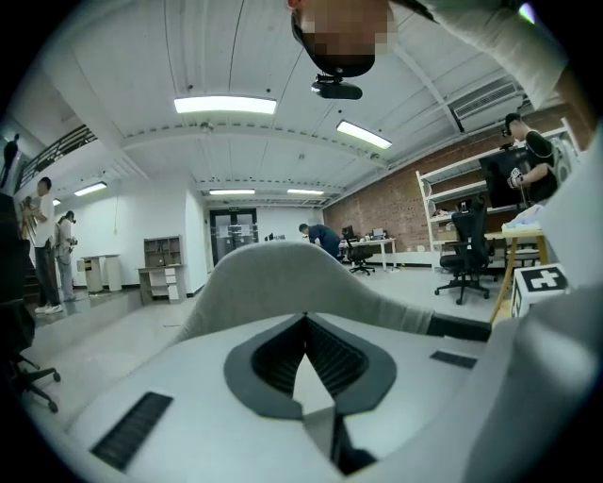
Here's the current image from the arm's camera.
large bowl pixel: not found
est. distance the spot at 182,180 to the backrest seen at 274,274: 3.81 metres
